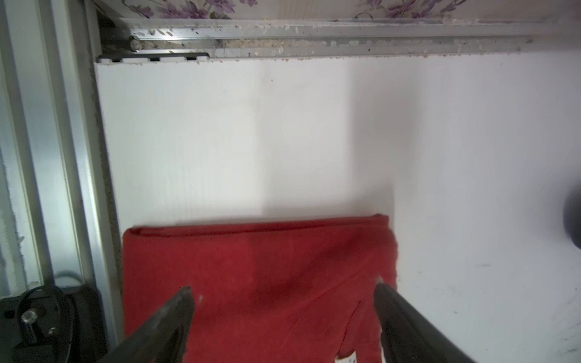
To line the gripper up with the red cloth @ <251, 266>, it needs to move 2.8 cm left.
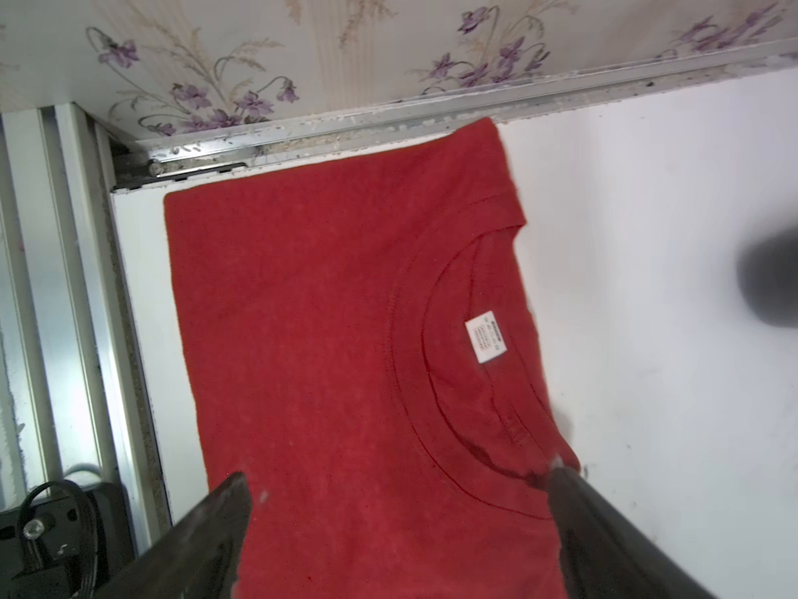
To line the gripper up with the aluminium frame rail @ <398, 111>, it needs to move 0.5 cm left.
